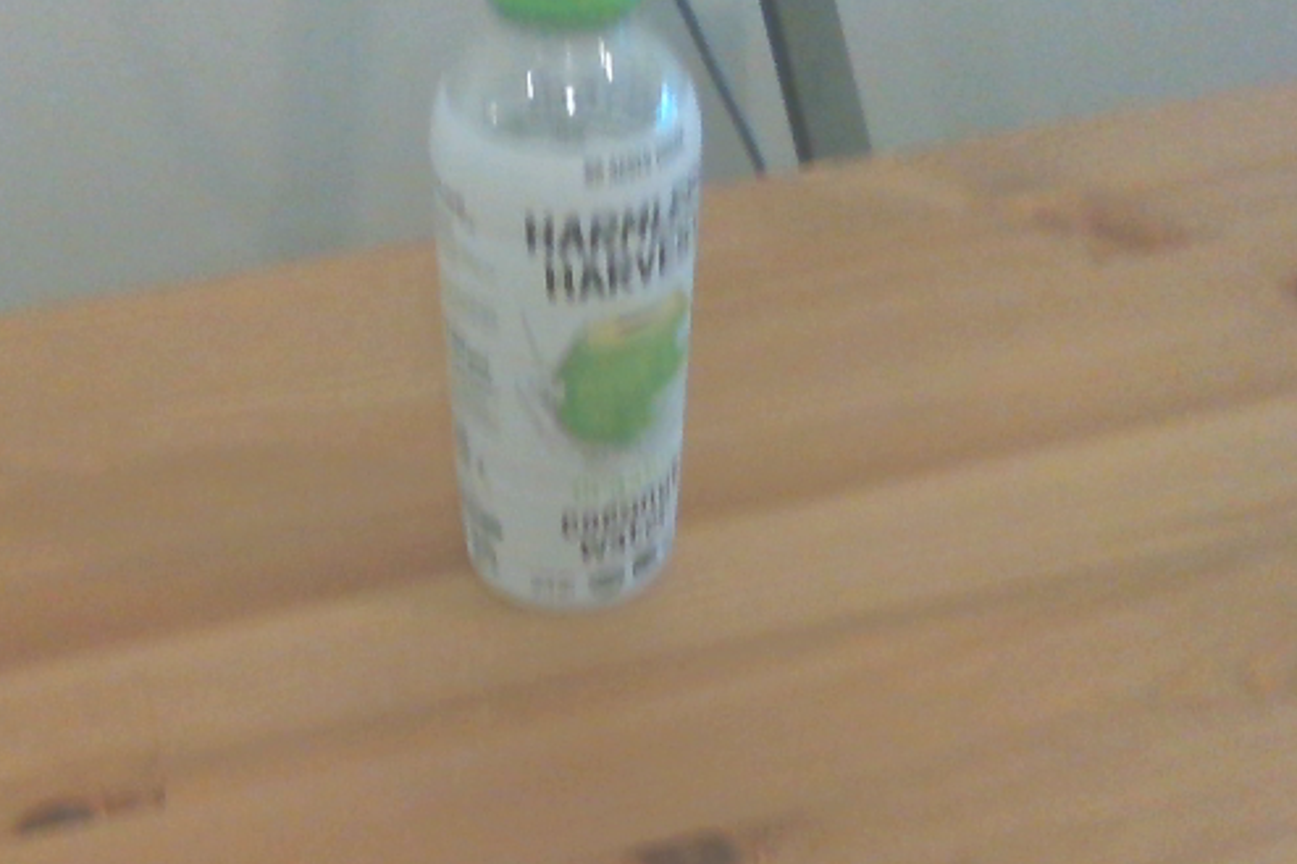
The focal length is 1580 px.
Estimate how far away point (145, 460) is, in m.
0.48
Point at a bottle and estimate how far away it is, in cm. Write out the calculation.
Pixel: (565, 305)
Opposite edges: (442, 284), (691, 284)
Size in pixels = 691 - 442 = 249 px
Actual size ≈ 5.9 cm
Distance = focal length * actual size / size in pixels = 1580 * 5.9 / 249 = 37.4 cm
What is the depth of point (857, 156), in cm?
63.3
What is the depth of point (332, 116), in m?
0.81
